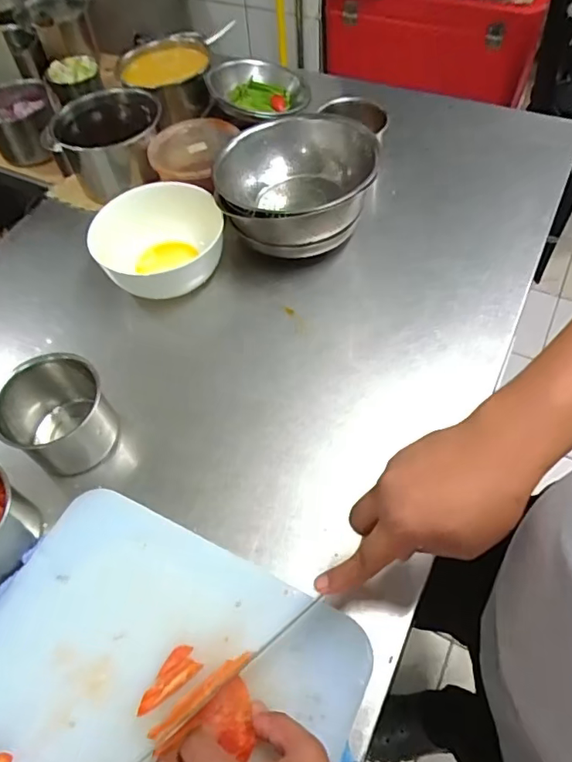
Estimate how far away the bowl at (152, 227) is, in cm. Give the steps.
Edge pixels: (86, 240), (223, 240)
Real span ≈ 19.8 cm
Span in the image = 223 - 86 = 137 px
Focal length ≈ 520 px
Depth = focal length * real span / span in the image = 520 * 19.8 / 137 = 75.2 cm
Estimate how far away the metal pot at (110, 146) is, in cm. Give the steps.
Edge pixels: (102, 90), (102, 206)
Real span ≈ 18.9 cm
Span in the image = 206 - 90 = 116 px
Depth = focal length * real span / span in the image = 520 * 18.9 / 116 = 84.7 cm
